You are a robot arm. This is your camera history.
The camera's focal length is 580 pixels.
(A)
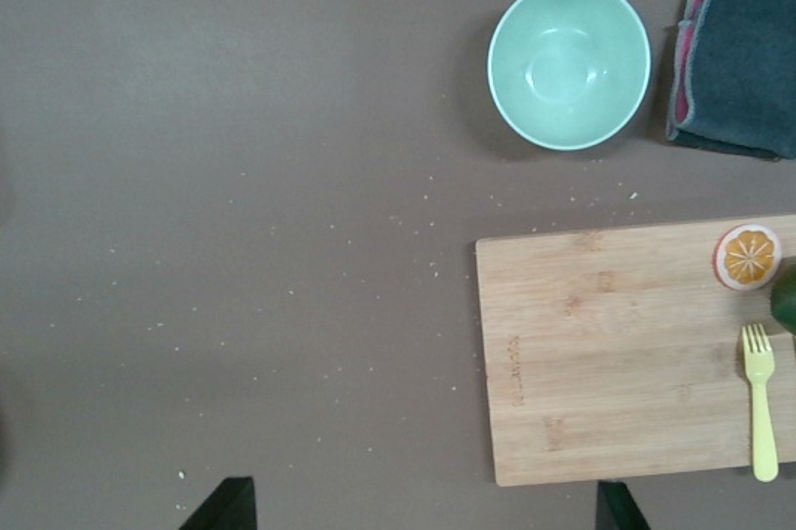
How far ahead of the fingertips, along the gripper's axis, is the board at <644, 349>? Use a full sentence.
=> Along the gripper's pointing direction, the board at <644, 349> lies ahead of the fingertips by 34.9 cm.
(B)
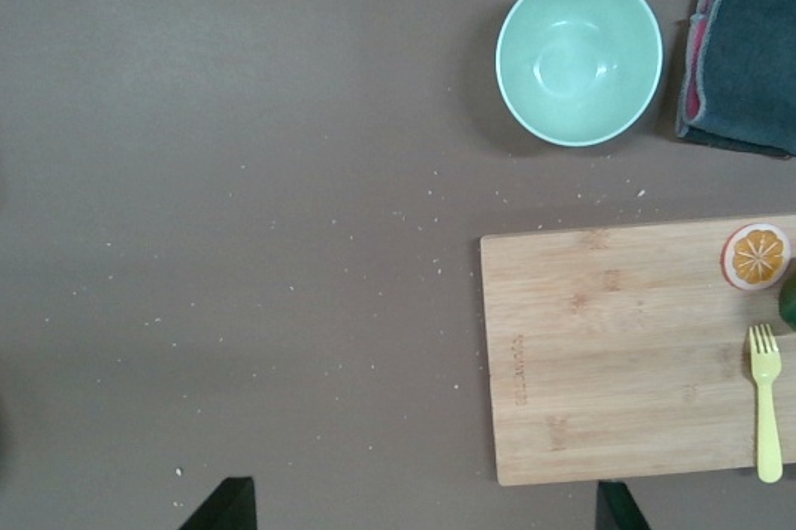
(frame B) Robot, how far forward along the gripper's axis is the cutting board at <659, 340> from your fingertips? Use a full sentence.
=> In the gripper's forward direction, the gap from the tips to the cutting board at <659, 340> measures 34.1 cm.
